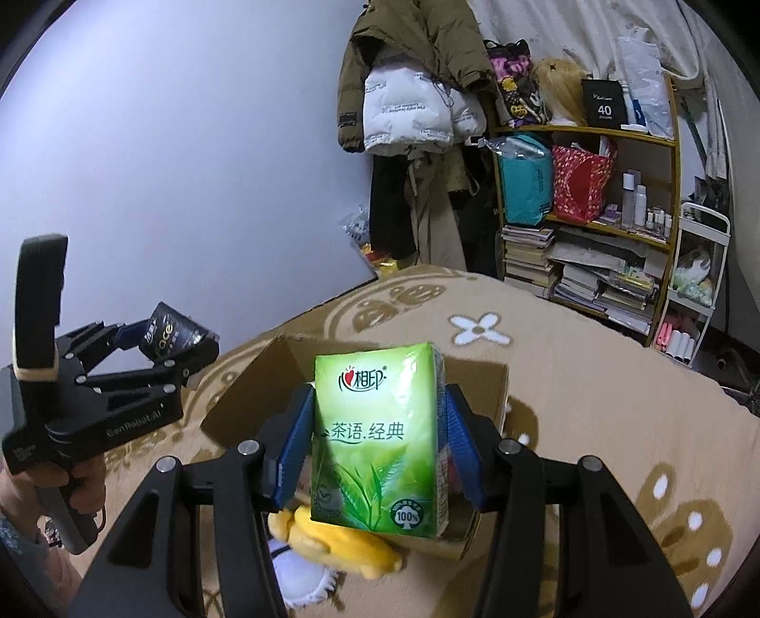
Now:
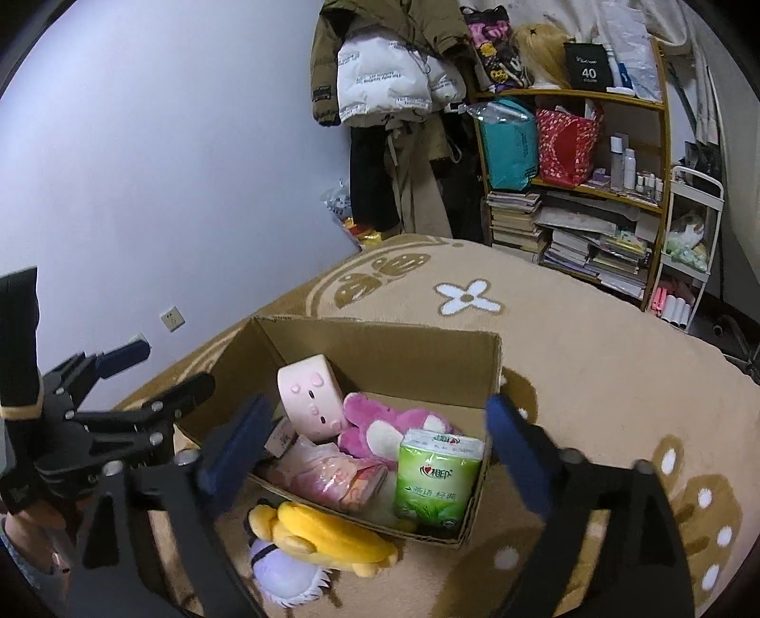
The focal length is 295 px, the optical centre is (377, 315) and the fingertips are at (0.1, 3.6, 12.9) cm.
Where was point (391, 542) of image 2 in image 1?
[396, 550]
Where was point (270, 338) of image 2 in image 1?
[293, 355]
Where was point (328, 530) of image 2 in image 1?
[342, 533]
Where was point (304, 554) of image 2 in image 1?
[317, 555]
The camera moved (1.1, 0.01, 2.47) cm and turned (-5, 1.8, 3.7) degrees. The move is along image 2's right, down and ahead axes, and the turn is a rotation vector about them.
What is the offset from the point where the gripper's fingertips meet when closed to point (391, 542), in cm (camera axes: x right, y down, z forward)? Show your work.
In image 1: (396, 550)
Lens distortion: too large to triangulate
Estimated depth ≈ 18.6 cm
Right of the camera ≈ 1.1 cm
Down from the camera ≈ 18.3 cm
From the fingertips = (right, down, depth) - fingertips = (1.1, 18.3, 18.6) - (0.1, 3.6, 12.9) = (1.0, 14.7, 5.7) cm
If I closed now, would that point be between the fingertips? no
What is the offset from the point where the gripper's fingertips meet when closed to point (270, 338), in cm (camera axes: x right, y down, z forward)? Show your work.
In image 1: (293, 355)
Lens distortion: too large to triangulate
Estimated depth ≈ 31.2 cm
Right of the camera ≈ -12.0 cm
Down from the camera ≈ 2.6 cm
From the fingertips = (right, down, depth) - fingertips = (-12.0, 2.6, 31.2) - (0.1, 3.6, 12.9) = (-12.1, -1.0, 18.3) cm
If I closed now, would that point be between the fingertips? no
